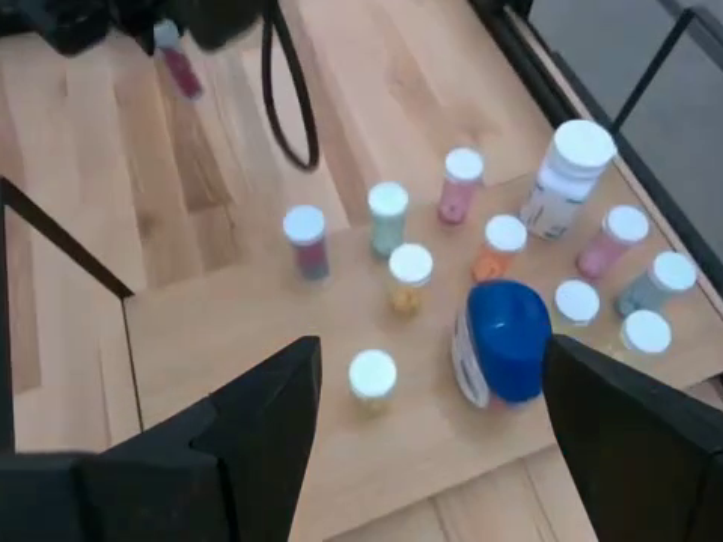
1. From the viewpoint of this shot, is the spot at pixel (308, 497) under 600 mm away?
Yes.
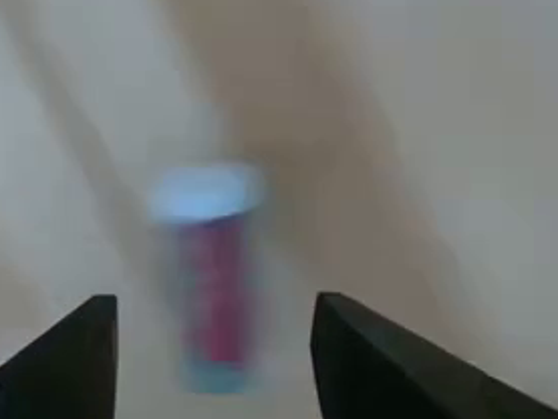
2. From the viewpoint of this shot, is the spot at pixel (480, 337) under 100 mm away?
No.
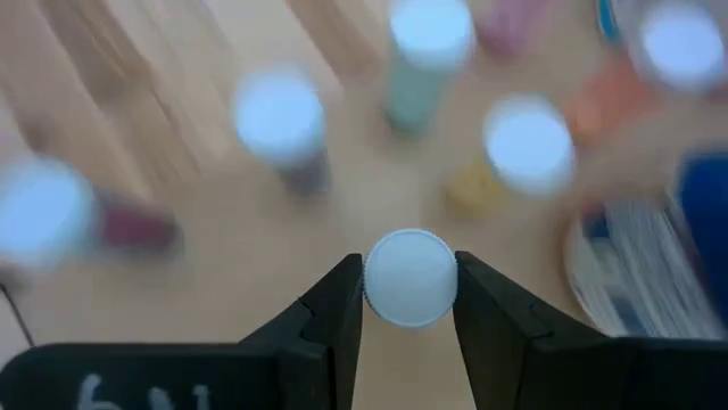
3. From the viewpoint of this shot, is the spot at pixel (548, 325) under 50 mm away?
No.
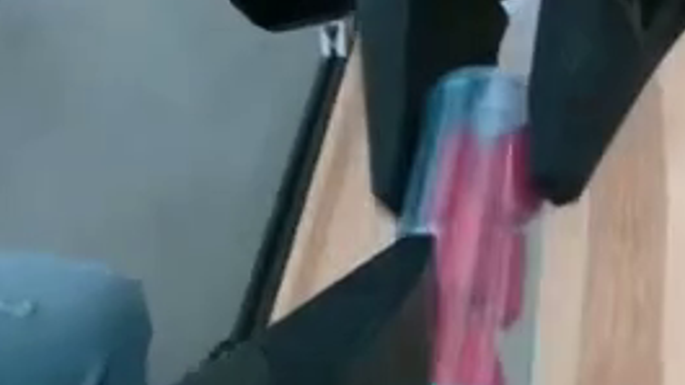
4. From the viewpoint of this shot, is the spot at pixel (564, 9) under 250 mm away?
Yes.
